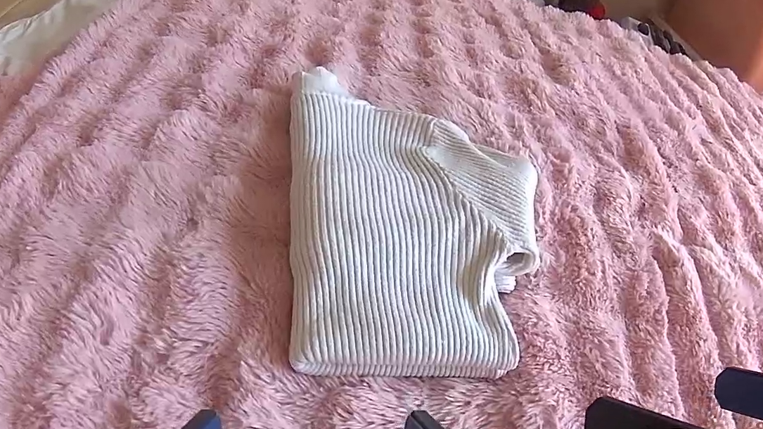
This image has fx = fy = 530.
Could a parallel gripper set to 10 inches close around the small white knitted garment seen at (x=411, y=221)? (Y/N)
Y
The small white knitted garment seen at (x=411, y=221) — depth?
15.5 inches
